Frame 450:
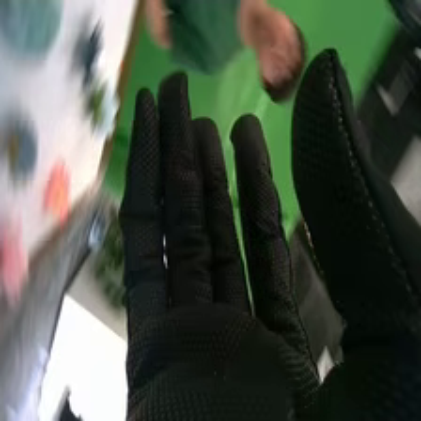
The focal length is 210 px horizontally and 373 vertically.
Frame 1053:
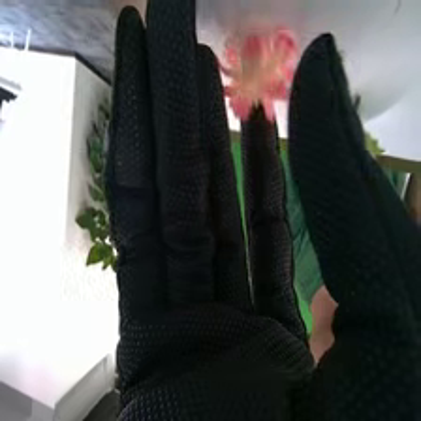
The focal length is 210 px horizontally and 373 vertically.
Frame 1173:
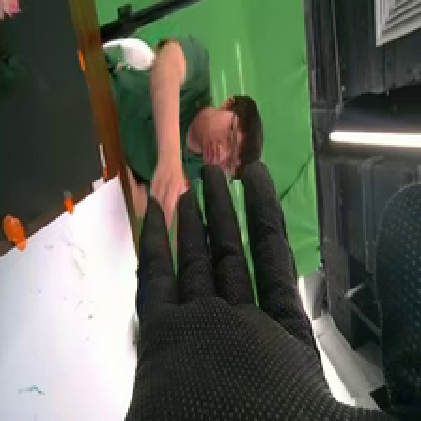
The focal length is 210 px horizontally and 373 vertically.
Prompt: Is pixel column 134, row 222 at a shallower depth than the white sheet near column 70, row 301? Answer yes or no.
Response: no

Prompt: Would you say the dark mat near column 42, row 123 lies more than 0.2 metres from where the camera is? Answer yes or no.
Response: yes

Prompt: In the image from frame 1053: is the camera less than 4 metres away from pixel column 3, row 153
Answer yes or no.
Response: yes

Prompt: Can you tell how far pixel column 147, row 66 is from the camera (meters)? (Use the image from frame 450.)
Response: 1.23 metres

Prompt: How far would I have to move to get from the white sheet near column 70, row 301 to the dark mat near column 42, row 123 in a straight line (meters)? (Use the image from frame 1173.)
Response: 0.12 metres

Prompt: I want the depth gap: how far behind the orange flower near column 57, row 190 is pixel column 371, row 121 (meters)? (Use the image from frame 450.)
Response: 2.05 metres

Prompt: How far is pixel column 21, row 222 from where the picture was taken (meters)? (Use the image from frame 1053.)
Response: 2.40 metres

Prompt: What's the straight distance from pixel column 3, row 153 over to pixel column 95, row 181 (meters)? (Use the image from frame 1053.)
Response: 1.00 metres

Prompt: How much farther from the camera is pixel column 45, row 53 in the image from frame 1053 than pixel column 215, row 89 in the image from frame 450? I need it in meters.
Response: 1.07 metres

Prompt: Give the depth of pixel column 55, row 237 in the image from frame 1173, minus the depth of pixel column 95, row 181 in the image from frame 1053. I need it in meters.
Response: -2.30 metres

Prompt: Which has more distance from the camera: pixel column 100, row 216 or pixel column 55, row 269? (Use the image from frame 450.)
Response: pixel column 100, row 216

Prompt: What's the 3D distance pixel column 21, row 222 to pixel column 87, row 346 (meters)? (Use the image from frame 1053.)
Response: 1.16 metres

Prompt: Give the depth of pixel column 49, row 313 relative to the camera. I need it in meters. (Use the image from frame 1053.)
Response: 2.40 metres

